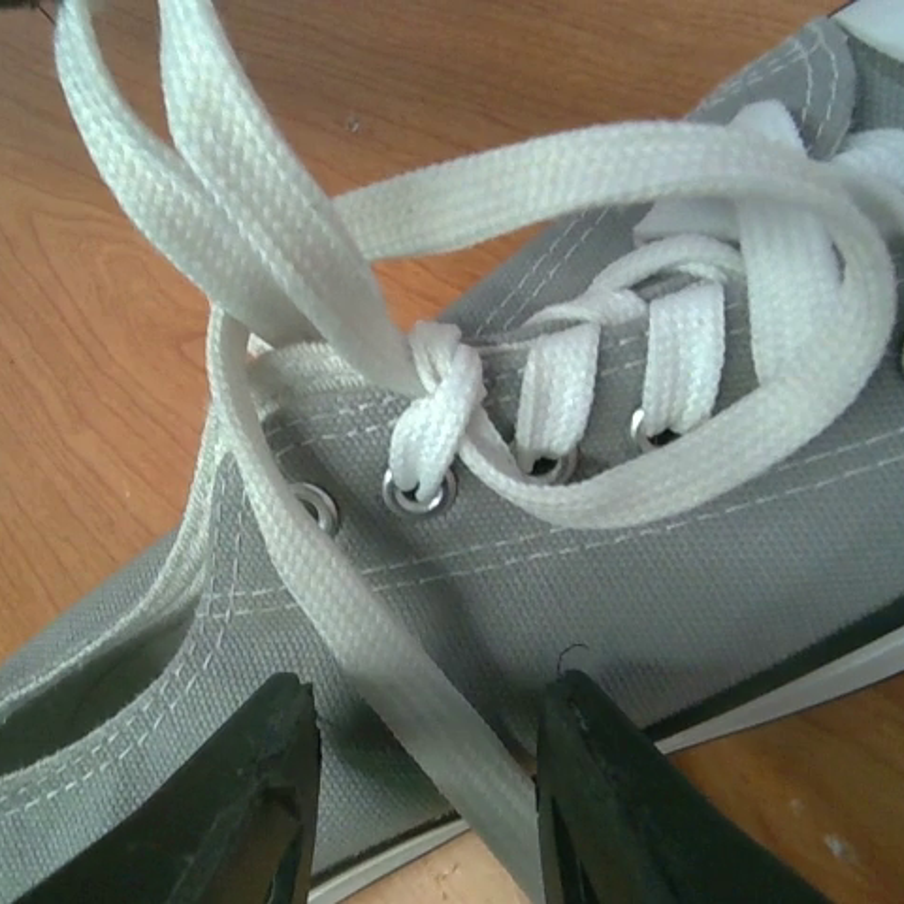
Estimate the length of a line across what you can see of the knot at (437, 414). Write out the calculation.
Physical span ~ 2.2 cm
Endpoints: (423, 500), (453, 326)
Span in the image = sqrt((453 - 423)**2 + (500 - 326)**2) = 177 px
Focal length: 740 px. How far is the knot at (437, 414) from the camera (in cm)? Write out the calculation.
Distance = focal length * physical span / span in the image = 740 * 2.2 / 177 = 9.2 cm
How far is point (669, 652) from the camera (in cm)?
9.6
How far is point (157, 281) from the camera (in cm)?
22.4
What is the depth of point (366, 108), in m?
0.21
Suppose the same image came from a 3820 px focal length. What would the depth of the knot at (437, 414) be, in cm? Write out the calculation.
Distance = focal length * physical span / span in the image = 3820 * 2.2 / 177 = 47.5 cm
